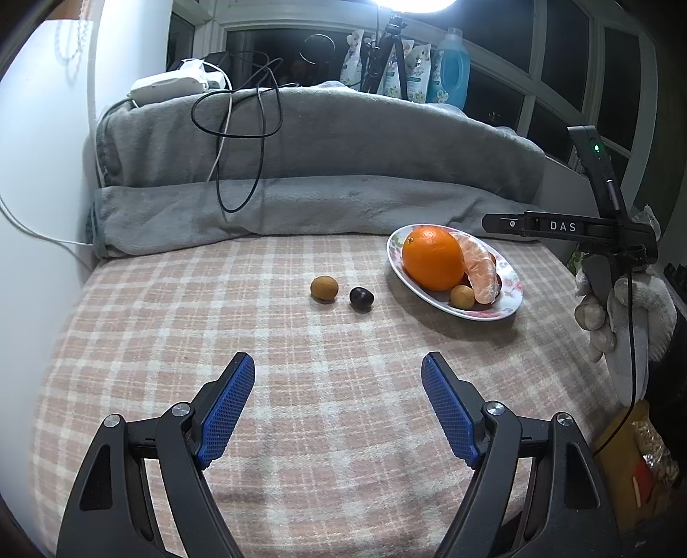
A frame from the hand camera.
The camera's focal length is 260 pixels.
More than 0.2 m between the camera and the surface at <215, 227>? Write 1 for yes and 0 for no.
1

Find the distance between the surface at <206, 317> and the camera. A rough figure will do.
Approx. 0.23 m

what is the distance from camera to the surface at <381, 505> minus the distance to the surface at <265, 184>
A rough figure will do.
Approx. -0.20 m

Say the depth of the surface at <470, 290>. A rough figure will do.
Approx. 0.26 m

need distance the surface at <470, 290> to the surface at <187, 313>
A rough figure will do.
Approx. 0.29 m

